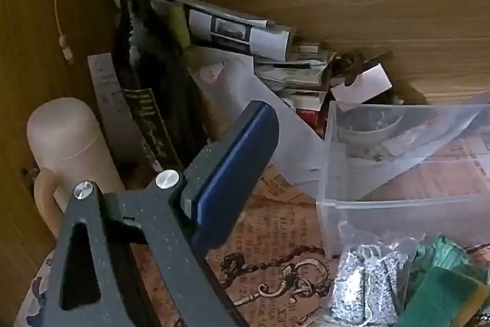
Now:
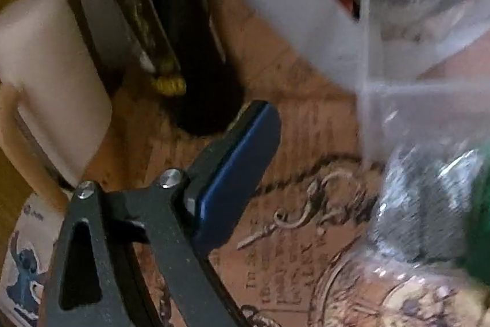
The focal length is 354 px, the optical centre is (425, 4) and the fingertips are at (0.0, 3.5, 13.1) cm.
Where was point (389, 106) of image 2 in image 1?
[341, 216]
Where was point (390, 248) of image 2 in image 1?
[340, 314]
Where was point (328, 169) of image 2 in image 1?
[300, 258]
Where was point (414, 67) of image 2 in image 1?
[374, 180]
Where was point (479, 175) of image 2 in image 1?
[405, 268]
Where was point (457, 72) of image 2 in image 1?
[410, 184]
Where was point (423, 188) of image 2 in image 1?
[364, 273]
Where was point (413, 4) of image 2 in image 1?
[374, 128]
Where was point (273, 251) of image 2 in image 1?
[256, 311]
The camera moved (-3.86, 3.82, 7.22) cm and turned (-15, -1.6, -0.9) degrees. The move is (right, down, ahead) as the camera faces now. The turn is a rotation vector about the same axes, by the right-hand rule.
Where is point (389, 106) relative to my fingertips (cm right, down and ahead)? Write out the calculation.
In image 1: (341, 216)
Lens distortion: too large to triangulate
Depth ≈ 18.8 cm
Right of the camera ≈ -2.0 cm
Down from the camera ≈ 5.6 cm
Offset = (right, down, depth) − fingertips = (-2.0, 5.6, 18.8) − (0.0, 3.5, 13.1) = (-2.0, 2.1, 5.7) cm
Is that point where the fingertips would close? no
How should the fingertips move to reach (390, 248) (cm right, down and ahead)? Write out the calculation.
In image 1: (340, 314)
Lens distortion: too large to triangulate
Depth ≈ 15.1 cm
Right of the camera ≈ -1.8 cm
Down from the camera ≈ 12.7 cm
Offset = (right, down, depth) − fingertips = (-1.8, 12.7, 15.1) − (0.0, 3.5, 13.1) = (-1.8, 9.2, 2.0) cm
Is that point where the fingertips would close? no
